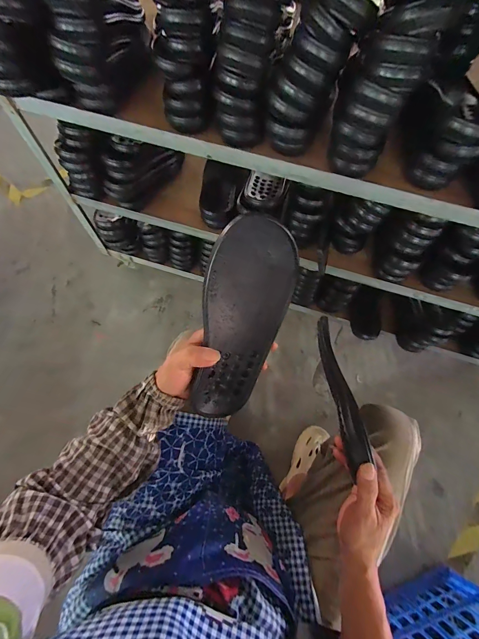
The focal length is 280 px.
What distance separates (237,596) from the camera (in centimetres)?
31.9

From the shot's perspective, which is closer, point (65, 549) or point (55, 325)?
point (65, 549)

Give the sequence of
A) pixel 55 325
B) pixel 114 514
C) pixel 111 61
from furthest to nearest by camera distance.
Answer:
pixel 55 325 → pixel 111 61 → pixel 114 514

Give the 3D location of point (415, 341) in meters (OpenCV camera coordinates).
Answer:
(0.497, 0.063, 0.794)

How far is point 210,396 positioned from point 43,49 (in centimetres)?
63.4

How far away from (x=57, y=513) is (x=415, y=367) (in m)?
1.090

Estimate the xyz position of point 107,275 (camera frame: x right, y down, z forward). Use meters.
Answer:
(-0.522, -0.174, 1.116)

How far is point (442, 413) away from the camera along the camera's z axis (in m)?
0.933

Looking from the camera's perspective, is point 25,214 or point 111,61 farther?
point 25,214

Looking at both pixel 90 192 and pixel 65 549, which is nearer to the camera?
pixel 65 549

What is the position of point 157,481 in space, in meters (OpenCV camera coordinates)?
(-0.124, 0.244, 0.425)

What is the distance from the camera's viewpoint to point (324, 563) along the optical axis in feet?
1.341

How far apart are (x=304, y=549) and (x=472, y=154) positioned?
0.639 m

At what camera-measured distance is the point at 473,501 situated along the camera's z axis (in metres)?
0.838

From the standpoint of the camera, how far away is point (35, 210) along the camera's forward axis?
1248 mm

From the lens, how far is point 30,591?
0.255 m

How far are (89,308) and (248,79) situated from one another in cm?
93.6

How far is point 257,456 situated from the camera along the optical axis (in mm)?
606

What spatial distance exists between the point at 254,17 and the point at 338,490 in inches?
27.28

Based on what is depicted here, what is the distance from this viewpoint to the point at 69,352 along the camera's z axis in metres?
1.032

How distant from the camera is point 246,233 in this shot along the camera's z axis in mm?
279

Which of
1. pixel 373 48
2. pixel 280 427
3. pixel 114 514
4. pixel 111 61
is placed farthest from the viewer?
pixel 280 427

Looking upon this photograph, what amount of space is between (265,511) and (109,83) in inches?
32.39
